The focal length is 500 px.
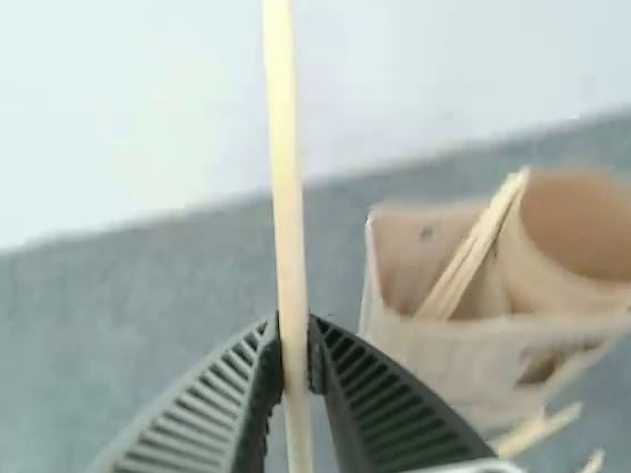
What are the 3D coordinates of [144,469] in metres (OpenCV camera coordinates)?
(-0.027, 0.037, 0.080)

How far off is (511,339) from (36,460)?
331mm

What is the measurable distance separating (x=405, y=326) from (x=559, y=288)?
0.079m

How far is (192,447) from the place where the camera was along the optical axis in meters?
0.085

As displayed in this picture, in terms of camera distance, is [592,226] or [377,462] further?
[592,226]

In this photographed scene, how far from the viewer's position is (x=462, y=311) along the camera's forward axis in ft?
1.047

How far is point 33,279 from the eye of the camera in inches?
17.76

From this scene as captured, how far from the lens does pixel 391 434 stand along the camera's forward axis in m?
0.088

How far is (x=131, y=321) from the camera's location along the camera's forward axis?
1.397 feet

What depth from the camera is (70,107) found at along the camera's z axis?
385 mm

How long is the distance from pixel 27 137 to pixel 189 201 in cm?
14.4

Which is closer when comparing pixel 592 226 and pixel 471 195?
pixel 592 226

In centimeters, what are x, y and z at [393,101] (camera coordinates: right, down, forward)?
(7.3, -12.6, 47.4)

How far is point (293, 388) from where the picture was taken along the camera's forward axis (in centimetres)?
12.5

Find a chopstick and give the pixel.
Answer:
(285, 177)

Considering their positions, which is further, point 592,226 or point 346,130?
point 346,130

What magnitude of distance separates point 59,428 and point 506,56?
19.23 inches

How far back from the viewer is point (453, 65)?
1.520ft
